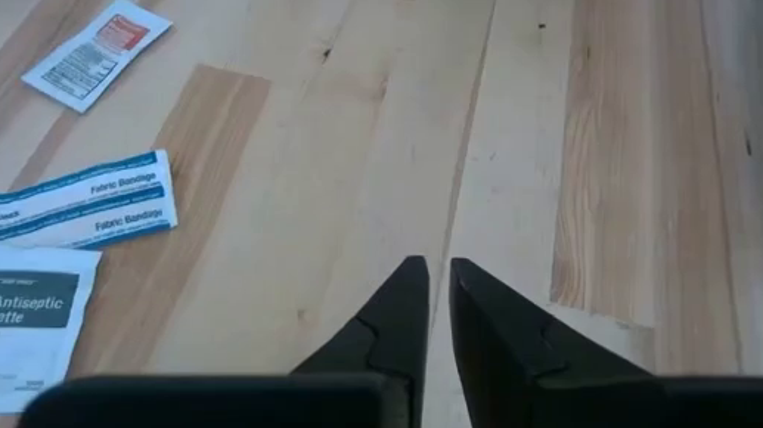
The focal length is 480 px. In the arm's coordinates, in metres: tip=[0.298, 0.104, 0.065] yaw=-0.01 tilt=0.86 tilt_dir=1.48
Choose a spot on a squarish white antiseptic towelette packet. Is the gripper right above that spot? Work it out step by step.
Squarish white antiseptic towelette packet: at (0, 331)
Spot straight below the gripper: (402, 343)
Error right in the picture ≈ -0.139 m
Error up in the picture ≈ 0.000 m
Picture right, in the arm's axes = (cos(yaw), sin(yaw)) = (cos(-0.01), sin(-0.01)) = (1.000, -0.010)
Picture up, in the arm's axes = (-sin(yaw), cos(yaw)) = (0.010, 1.000)
Move = error right × picture right + error up × picture up = -0.139 × (1.000, -0.010) + 0.000 × (0.010, 1.000) = (-0.139, 0.001) m
Goal = tip + move = (0.298, 0.104) + (-0.139, 0.001) = (0.159, 0.105) m
Length of the move = √((-0.139)² + 0.001²) = 0.139 m
Lined up (within 0.02 m)? 0.139 ≥ 0.02, so no
